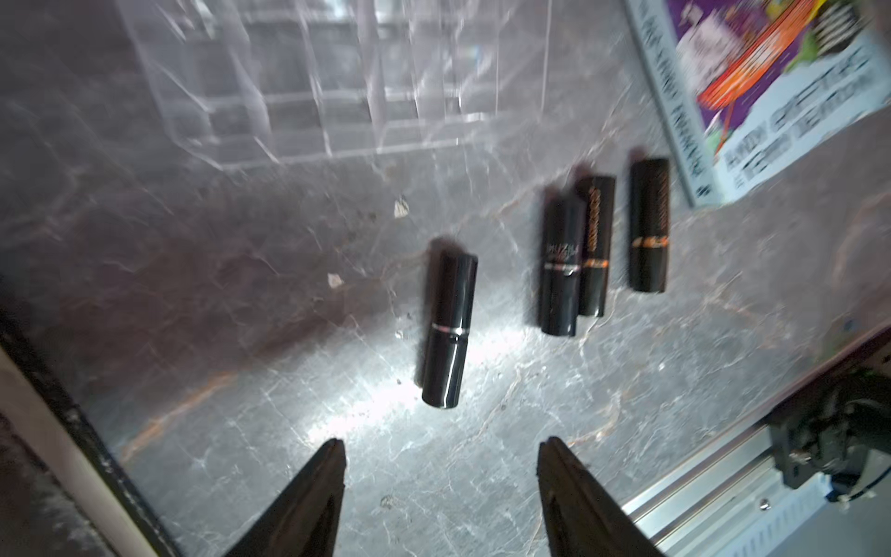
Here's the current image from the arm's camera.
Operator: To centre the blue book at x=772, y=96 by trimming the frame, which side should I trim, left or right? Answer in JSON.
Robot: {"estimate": "left"}
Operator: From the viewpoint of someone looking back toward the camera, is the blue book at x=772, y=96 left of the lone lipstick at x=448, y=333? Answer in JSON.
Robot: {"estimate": "yes"}
